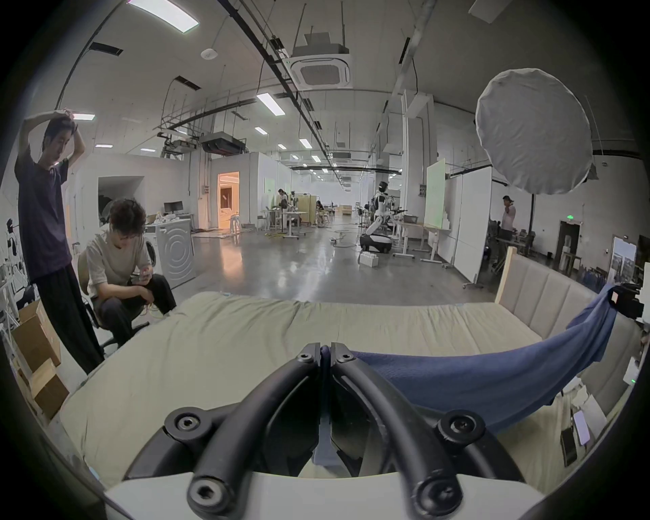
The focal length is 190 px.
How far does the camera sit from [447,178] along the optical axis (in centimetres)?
333.4

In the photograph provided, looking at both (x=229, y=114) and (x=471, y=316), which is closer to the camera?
(x=471, y=316)

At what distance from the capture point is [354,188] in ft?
21.24

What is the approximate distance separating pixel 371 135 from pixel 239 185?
5332 millimetres

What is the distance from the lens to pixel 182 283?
2.11m

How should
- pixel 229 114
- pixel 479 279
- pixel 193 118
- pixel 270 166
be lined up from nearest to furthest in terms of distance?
pixel 479 279 < pixel 193 118 < pixel 229 114 < pixel 270 166

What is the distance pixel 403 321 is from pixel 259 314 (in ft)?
2.26

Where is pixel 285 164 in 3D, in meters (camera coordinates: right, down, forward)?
(-1.581, -3.831, 6.967)

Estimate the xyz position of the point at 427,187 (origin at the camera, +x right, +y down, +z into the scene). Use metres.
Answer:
(2.403, -1.737, 3.913)

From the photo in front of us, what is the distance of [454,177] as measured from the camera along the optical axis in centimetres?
301.5

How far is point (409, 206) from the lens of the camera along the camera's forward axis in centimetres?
517.7

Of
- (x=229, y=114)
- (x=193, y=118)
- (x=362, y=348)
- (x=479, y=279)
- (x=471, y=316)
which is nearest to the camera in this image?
(x=362, y=348)

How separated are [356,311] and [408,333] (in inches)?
11.17

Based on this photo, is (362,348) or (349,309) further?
(349,309)

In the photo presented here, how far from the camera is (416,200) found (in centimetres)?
509.7

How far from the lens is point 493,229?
3674 millimetres

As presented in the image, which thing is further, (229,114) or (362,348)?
(229,114)

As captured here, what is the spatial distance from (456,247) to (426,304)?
5.840 ft

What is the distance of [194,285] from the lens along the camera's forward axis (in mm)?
2173

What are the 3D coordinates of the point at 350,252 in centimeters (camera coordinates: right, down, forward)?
(54.3, -19.0, 406.9)

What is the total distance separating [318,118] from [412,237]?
17.614ft

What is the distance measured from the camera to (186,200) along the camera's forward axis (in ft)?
18.70

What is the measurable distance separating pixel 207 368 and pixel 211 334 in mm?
193
